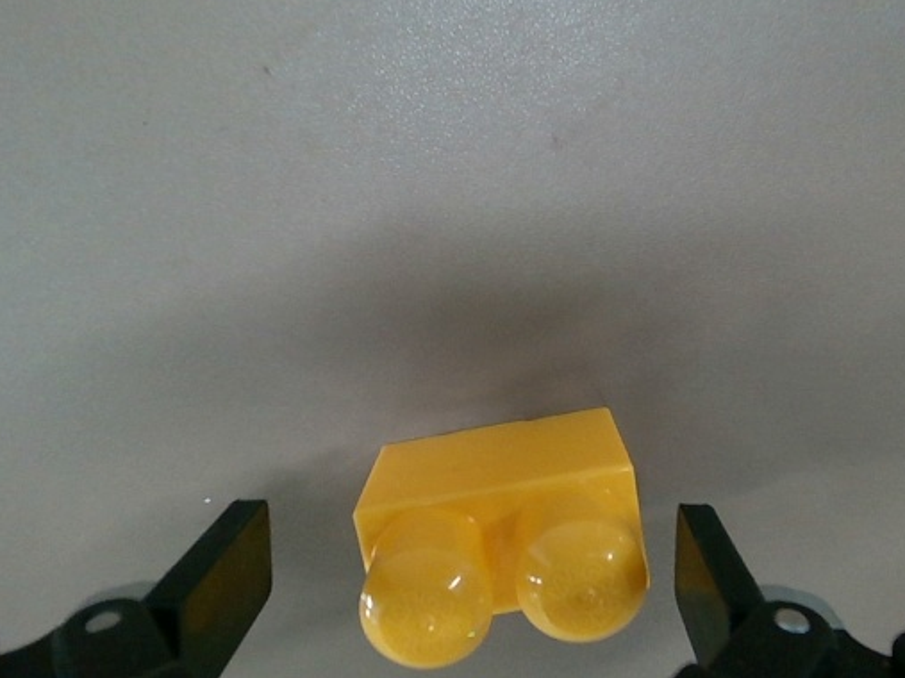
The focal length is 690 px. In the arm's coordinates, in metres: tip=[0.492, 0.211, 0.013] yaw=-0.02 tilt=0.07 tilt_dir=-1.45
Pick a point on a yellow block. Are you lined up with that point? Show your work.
Yellow block: at (504, 518)
Where the gripper would land: (476, 520)
Error right in the picture ≈ 0.008 m
Error up in the picture ≈ 0.007 m
Picture right, in the arm's axes = (cos(yaw), sin(yaw)) = (cos(-0.02), sin(-0.02)) = (1.000, -0.020)
Picture up, in the arm's axes = (-sin(yaw), cos(yaw)) = (0.020, 1.000)
Move = error right × picture right + error up × picture up = 0.008 × (1.000, -0.020) + 0.007 × (0.020, 1.000) = (0.008, 0.007) m
Goal = tip + move = (0.492, 0.211) + (0.008, 0.007) = (0.500, 0.218) m
Length of the move = √(0.008² + 0.007²) = 0.011 m
Lined up (within 0.02 m)? 0.011 < 0.02, so yes
